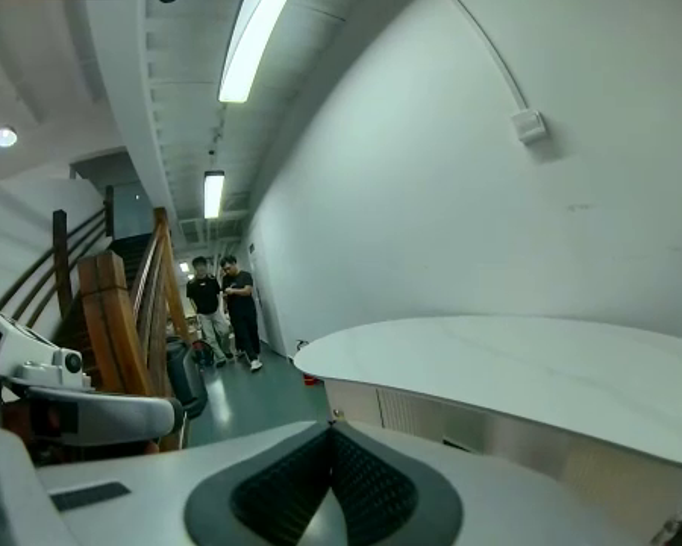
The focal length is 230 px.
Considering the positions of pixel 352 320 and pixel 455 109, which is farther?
pixel 352 320

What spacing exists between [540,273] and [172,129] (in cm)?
259.8

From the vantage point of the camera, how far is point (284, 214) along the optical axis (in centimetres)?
221.7

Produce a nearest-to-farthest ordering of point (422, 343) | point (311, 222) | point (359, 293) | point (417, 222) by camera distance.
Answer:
point (422, 343), point (417, 222), point (359, 293), point (311, 222)

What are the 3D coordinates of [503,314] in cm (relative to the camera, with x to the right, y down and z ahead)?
(55.4, 12.5, 67.6)

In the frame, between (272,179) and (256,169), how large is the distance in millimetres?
571

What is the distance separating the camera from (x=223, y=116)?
1688mm

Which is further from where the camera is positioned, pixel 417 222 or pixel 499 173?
pixel 417 222

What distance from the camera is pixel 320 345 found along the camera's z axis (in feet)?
2.699

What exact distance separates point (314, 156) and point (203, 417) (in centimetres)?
248.1

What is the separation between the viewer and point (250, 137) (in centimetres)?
208.6

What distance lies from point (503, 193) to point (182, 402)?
2724 mm

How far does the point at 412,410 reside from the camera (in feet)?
1.844

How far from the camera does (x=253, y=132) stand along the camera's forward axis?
203.3cm

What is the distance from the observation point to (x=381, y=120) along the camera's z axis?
102.0 cm

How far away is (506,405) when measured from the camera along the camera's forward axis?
258 millimetres

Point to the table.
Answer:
[550,375]

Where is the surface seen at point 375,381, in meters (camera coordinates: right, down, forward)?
(0.074, 0.229, 0.450)
